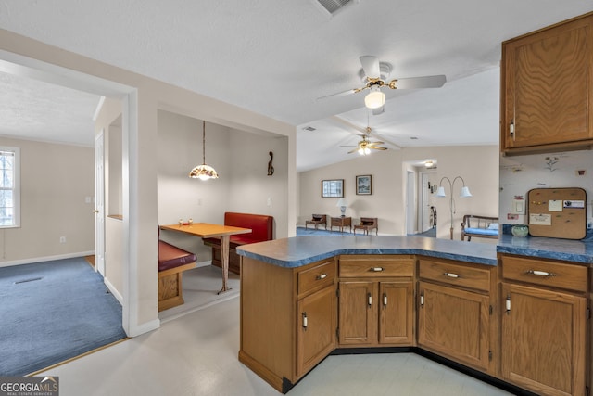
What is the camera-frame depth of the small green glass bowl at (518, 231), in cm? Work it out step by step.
Edges: (511, 231), (528, 231)
Physical size parallel to the image plane ≈ 13.5 cm
Size in the image = 528 - 511 = 17 px
Focal length ≈ 260 px
Depth = focal length · physical size / size in the image = 260 · 13.5 / 17 = 206.5 cm
